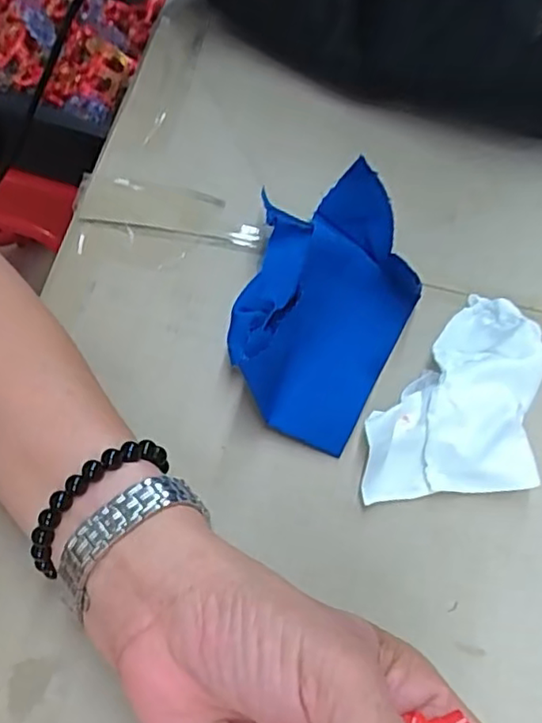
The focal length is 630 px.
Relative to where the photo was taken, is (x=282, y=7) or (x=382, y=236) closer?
(x=382, y=236)

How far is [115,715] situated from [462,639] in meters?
0.147

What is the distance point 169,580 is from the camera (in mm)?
186

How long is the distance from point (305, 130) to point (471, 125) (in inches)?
3.69

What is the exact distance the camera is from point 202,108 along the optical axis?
0.407 m

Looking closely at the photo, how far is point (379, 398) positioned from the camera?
302mm

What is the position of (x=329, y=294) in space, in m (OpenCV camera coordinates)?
(0.025, -0.027, 0.309)

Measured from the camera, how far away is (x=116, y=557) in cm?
19.9

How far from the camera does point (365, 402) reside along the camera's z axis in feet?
0.990

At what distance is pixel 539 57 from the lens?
1.259ft

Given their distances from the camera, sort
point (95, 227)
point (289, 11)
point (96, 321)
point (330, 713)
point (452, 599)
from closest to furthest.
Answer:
point (330, 713), point (452, 599), point (96, 321), point (95, 227), point (289, 11)

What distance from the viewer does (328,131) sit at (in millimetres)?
401

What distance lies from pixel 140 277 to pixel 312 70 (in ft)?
0.577

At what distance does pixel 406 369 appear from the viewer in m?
0.313

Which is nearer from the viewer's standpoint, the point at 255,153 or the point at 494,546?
the point at 494,546

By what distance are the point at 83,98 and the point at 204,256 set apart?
37.0 cm

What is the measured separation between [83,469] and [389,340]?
0.169m

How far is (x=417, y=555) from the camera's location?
270 millimetres

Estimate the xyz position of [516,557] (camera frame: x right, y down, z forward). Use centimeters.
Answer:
(10.4, 8.6, 27.6)

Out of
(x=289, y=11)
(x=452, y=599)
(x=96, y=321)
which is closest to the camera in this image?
(x=452, y=599)

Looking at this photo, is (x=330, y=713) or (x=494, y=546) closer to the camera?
(x=330, y=713)

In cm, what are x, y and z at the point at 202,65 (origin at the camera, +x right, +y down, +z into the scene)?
(-4.6, -17.2, 42.6)

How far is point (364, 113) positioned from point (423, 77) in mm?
34
